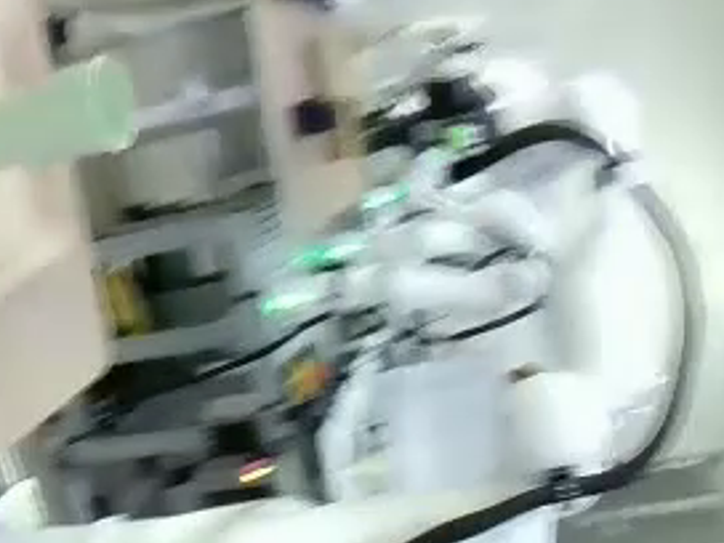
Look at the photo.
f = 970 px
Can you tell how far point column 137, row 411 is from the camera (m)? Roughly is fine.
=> 2.7 m, roughly.
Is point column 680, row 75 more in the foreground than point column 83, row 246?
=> nope
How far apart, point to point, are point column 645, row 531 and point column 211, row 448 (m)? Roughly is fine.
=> Roughly 3.1 m in a straight line.
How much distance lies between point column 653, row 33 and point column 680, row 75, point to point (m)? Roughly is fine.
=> It comes to 0.3 m.
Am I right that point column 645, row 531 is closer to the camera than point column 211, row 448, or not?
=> nope
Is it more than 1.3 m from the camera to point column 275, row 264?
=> yep
